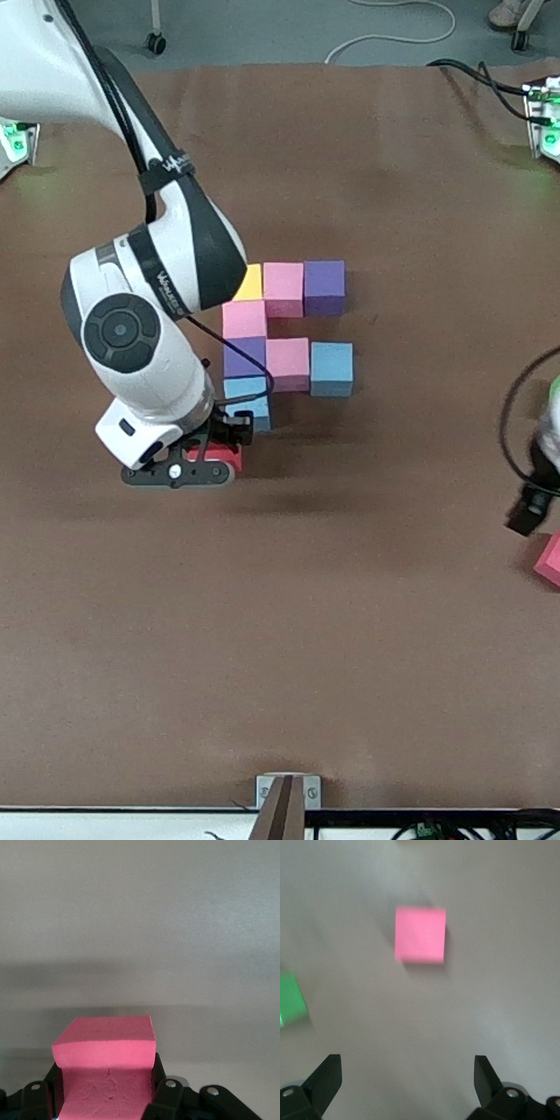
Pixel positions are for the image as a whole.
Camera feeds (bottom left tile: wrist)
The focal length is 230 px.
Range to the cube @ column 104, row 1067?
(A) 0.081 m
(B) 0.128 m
B
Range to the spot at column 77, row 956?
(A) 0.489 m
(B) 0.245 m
B
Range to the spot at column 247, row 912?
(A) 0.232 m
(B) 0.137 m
A
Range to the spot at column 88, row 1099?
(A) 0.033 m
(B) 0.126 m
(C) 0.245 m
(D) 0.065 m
B
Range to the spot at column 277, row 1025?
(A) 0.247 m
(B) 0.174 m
A
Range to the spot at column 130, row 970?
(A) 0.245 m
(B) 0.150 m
A
